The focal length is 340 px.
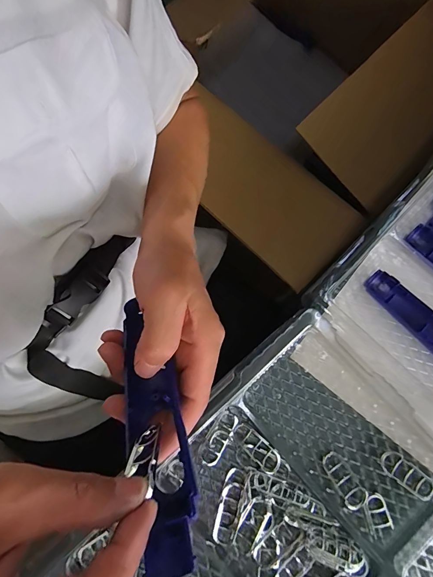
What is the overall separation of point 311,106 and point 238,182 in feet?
1.33

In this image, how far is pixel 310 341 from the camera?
1.147 feet

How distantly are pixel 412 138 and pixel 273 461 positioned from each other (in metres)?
0.75

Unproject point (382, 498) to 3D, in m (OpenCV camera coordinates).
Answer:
(0.155, 0.197, 0.316)

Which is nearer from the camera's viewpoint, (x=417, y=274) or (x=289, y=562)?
(x=289, y=562)

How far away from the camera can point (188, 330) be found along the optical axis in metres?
0.23

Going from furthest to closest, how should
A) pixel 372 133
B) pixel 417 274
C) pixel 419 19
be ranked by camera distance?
pixel 372 133
pixel 419 19
pixel 417 274

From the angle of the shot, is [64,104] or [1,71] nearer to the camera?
[1,71]

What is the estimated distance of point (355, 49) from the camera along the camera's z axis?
0.73m

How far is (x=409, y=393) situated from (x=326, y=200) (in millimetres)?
304

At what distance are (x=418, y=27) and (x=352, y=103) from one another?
198 mm

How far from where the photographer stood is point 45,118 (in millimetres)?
227

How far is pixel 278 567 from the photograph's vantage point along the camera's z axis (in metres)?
0.30

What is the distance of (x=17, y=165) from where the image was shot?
0.24 meters

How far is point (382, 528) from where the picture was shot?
31.4 cm

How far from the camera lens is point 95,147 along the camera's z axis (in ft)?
0.86

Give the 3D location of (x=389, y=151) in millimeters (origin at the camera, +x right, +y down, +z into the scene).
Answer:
(406, -324, 794)

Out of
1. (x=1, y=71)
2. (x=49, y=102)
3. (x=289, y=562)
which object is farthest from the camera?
(x=289, y=562)

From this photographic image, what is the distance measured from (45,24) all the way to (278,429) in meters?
0.36

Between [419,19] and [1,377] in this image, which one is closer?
[1,377]

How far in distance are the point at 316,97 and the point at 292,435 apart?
745 mm

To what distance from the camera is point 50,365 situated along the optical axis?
1.088 ft

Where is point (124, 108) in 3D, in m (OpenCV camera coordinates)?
(-0.069, -0.135, 0.253)
